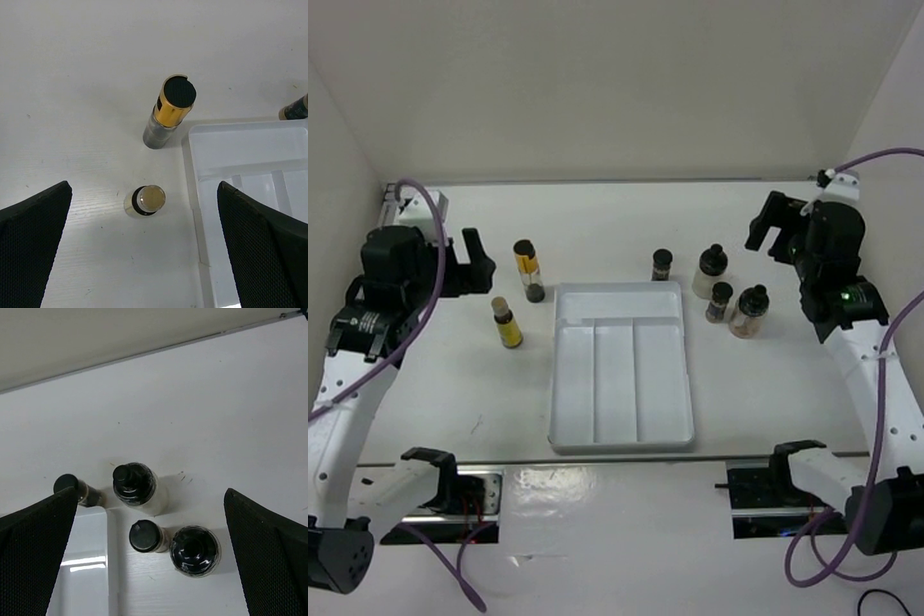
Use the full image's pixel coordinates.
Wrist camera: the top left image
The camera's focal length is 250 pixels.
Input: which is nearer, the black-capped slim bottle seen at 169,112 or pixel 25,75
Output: The black-capped slim bottle seen at 169,112
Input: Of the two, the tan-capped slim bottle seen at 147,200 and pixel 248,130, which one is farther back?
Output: Pixel 248,130
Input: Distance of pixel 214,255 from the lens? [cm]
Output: 40.6 centimetres
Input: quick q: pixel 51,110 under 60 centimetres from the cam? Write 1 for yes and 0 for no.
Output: 1
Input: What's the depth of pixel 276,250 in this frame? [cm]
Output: 7.6 centimetres
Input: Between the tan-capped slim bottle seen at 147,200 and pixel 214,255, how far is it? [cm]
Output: 21.2 centimetres
